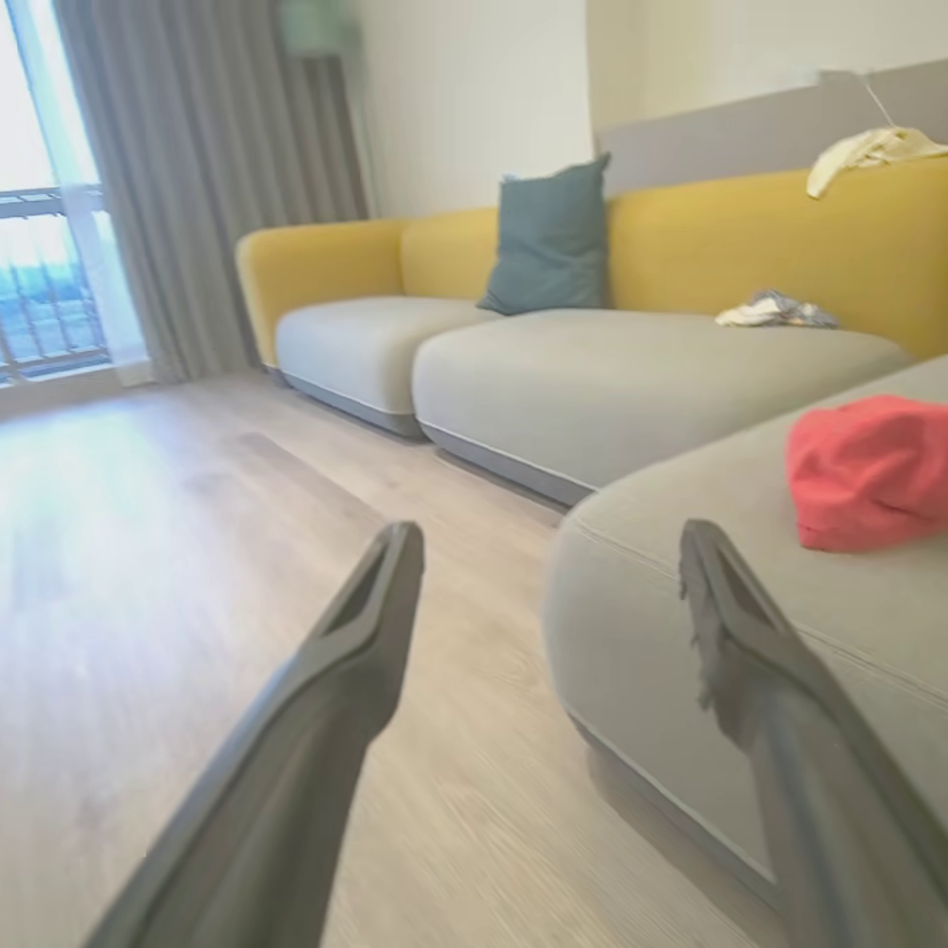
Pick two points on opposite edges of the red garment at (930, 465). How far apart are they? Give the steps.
Real size ≈ 9.8 cm
Edge pixels: (918, 402), (943, 530)
Apparent size = √((943 - 918)² + (530 - 402)²) = 130 px
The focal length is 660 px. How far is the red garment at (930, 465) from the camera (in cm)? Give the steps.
Distance from the camera = focal length × real size / apparent size = 660 × 9.8 / 130 = 49.8 cm
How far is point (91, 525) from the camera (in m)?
1.652
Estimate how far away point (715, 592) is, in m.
0.092
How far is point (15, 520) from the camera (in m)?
1.720
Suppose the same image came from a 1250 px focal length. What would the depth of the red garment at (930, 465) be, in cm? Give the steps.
Distance from the camera = focal length × real size / apparent size = 1250 × 9.8 / 130 = 94.2 cm
